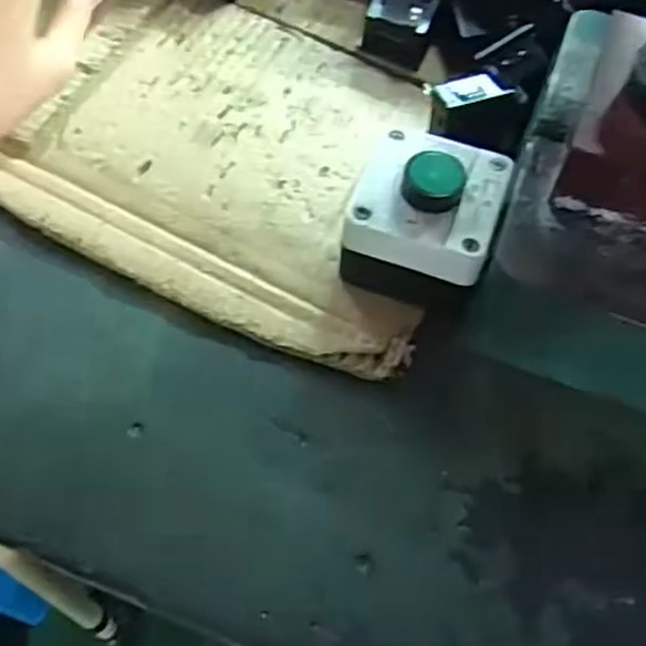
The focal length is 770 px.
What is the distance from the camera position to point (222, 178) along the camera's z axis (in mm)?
414

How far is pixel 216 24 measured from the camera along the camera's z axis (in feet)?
1.535

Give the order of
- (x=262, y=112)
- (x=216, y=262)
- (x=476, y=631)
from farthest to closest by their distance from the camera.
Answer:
(x=262, y=112)
(x=216, y=262)
(x=476, y=631)

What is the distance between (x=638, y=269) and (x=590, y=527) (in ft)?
0.383

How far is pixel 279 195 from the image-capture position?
41.3cm

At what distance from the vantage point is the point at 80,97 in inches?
16.82

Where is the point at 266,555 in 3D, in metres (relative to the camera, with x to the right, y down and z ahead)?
(-0.025, 0.099, 0.330)

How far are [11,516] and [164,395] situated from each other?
3.24 inches

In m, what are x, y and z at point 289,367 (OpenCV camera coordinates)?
(-0.016, 0.021, 0.370)

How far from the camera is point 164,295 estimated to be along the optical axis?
38.0 centimetres

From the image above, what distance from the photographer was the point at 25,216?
1.276 feet

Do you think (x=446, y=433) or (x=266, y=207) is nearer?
(x=446, y=433)

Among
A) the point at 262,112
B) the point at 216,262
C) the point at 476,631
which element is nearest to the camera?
the point at 476,631

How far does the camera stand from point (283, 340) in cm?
37.3

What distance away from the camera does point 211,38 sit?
46.2cm

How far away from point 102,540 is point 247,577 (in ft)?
0.209

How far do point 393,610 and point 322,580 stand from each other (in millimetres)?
31

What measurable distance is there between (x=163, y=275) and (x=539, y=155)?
19.2cm

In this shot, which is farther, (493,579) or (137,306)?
(137,306)

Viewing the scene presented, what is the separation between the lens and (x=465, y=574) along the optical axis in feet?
1.089

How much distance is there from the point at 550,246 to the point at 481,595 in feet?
0.497

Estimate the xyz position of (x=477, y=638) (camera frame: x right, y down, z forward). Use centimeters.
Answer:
(6.3, 12.9, 31.8)
